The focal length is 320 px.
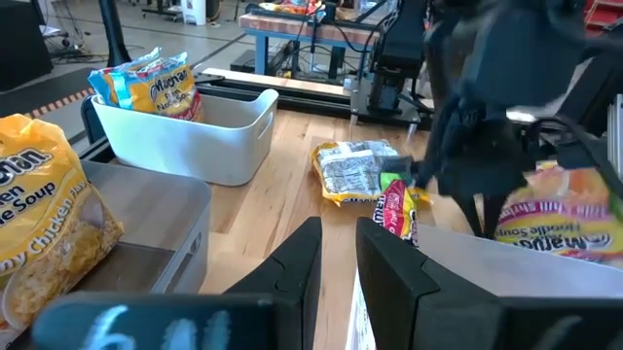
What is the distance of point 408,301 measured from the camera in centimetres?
6.3

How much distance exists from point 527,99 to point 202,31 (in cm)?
533.5

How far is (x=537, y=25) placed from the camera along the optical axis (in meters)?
0.176

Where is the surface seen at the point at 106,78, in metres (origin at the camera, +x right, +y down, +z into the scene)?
(-0.224, -0.108, 0.338)

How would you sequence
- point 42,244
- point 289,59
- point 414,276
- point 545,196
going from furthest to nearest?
point 289,59 > point 545,196 > point 42,244 > point 414,276

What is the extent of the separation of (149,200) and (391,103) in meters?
0.423

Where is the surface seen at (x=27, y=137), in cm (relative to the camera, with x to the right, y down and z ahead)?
(-20.6, -2.9, 22.5)

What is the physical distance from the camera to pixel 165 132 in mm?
345

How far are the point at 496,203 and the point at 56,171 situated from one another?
1.183 ft

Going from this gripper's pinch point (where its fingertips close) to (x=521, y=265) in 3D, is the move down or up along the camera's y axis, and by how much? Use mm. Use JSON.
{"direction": "down", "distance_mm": 44}

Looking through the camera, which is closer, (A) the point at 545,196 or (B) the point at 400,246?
(B) the point at 400,246

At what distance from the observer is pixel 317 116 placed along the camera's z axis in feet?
1.926

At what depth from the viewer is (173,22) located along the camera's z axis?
5.019 m

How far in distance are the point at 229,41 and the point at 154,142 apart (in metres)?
4.542

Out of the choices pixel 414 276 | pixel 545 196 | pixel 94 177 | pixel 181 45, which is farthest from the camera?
pixel 181 45

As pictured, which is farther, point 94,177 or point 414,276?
point 94,177

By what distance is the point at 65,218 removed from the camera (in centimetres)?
23.0

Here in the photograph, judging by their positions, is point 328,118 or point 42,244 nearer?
point 42,244

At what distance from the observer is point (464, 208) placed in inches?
11.92

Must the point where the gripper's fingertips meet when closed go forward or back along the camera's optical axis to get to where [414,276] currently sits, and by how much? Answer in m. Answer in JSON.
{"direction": "back", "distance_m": 0.044}

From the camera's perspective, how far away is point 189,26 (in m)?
4.878

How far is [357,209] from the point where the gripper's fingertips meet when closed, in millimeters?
265

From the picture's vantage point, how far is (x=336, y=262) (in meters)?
0.302

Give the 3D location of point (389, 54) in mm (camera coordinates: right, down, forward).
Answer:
(122, -196, 502)

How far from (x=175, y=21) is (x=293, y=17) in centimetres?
453.3

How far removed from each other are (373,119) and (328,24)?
3.602ft

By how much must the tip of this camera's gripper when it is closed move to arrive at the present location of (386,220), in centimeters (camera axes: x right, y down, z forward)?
(3.4, 0.7, 8.0)
